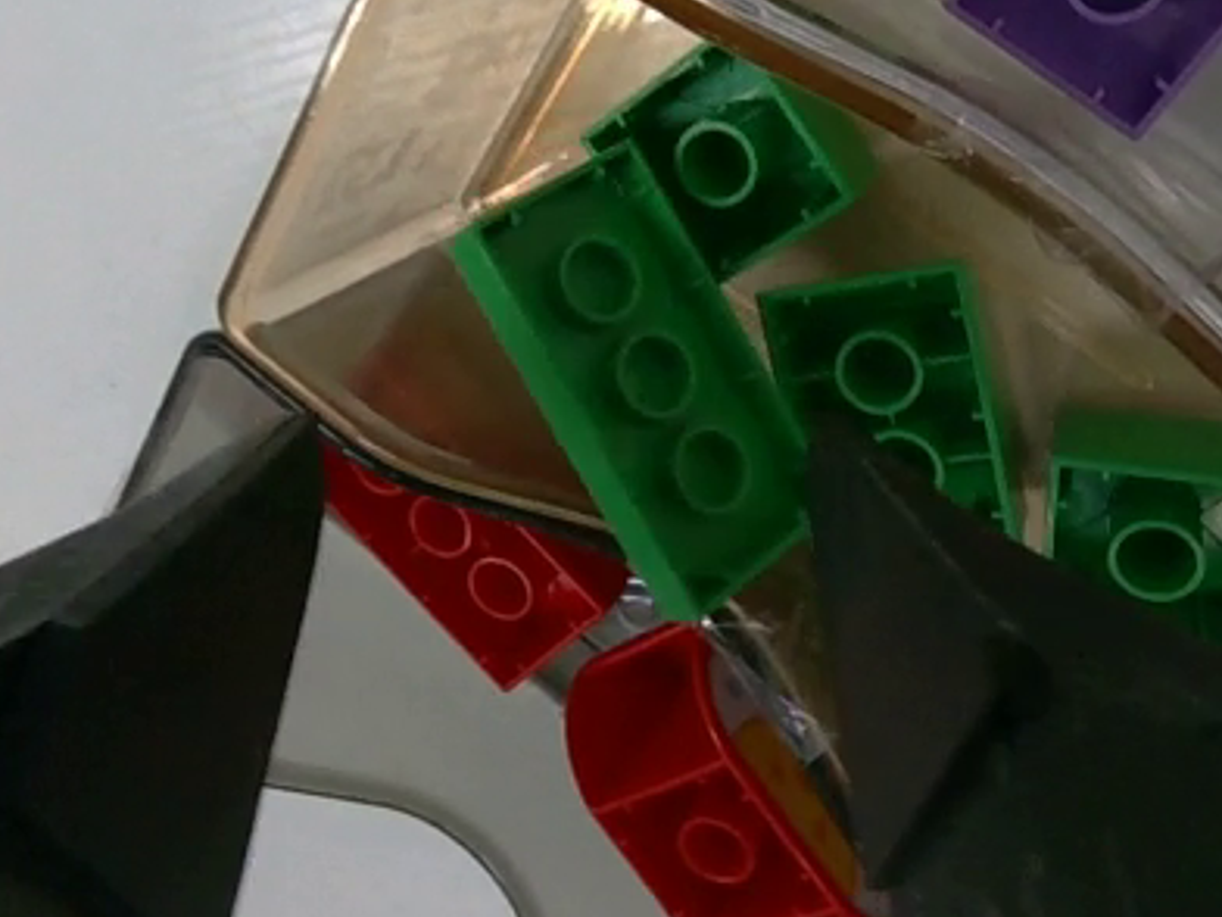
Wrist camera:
The estimated depth of the red lego at pixel (687, 771) from the camera is 8in.
Seen from the camera, the long green brick at pixel (631, 350) lies at a depth of 7in.
